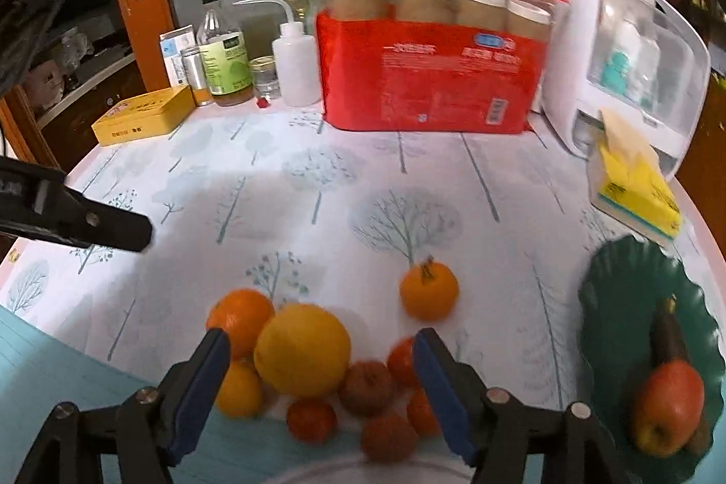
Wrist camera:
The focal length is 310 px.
What does the large yellow citrus at [304, 345] measure across? Reply in plain English. Answer: Around 4.9 cm, I'd say.
At what distance from the camera does the large yellow citrus at [304, 345] appear? Reply in plain English. Answer: The camera is 15.2 cm from the large yellow citrus at [304, 345].
Distance from the large yellow citrus at [304, 345] to the smaller orange at [421, 415]? Reply in plain English. Answer: 7.3 cm or so.
How far from the camera would you say the smaller orange at [421, 415] is? Reply in plain English. Answer: About 14.2 cm.
